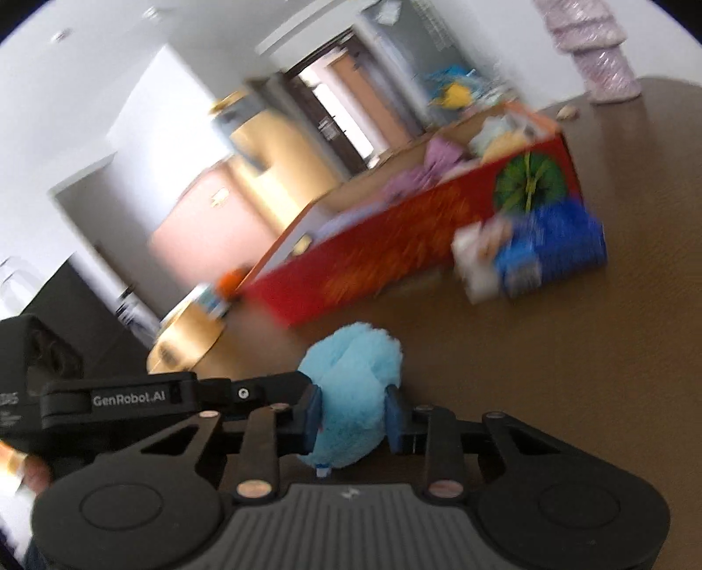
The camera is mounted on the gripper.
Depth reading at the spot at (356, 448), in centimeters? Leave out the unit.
13.0

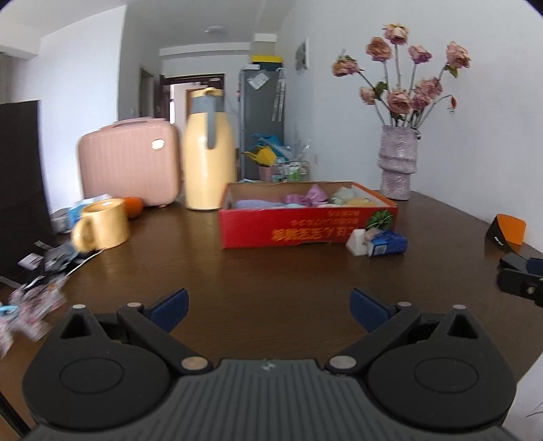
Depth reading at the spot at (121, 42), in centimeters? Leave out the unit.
189.1

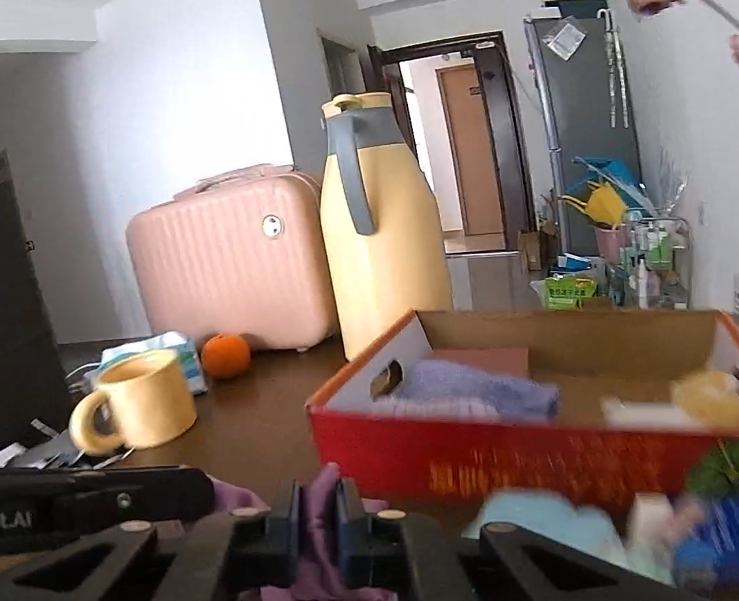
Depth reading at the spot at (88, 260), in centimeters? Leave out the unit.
353.8

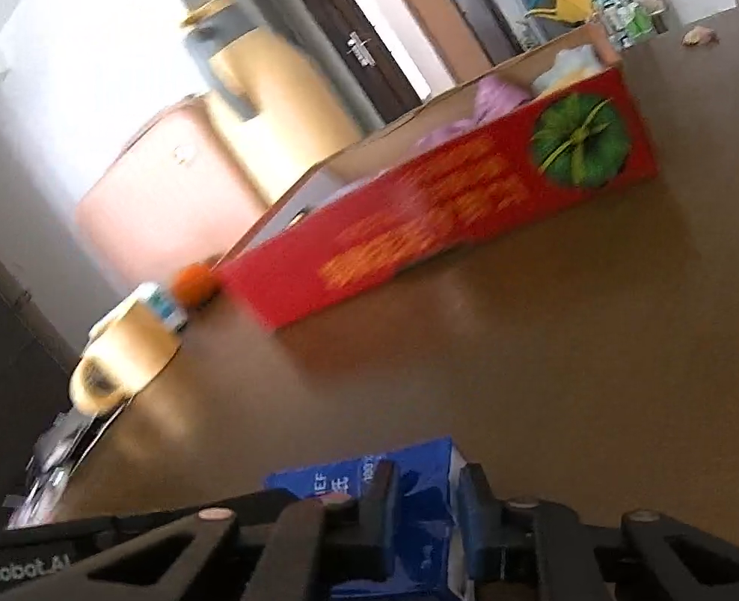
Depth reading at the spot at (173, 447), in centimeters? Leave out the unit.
38.4

